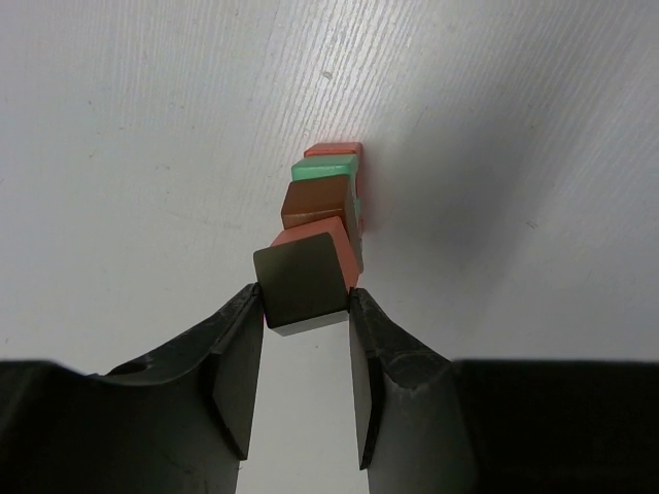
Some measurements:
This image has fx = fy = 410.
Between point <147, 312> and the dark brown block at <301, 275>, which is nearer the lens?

The dark brown block at <301, 275>.

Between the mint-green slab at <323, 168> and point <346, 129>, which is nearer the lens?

The mint-green slab at <323, 168>.

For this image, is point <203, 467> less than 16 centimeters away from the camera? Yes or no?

Yes.

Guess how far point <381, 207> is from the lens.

About 26.1 centimeters.

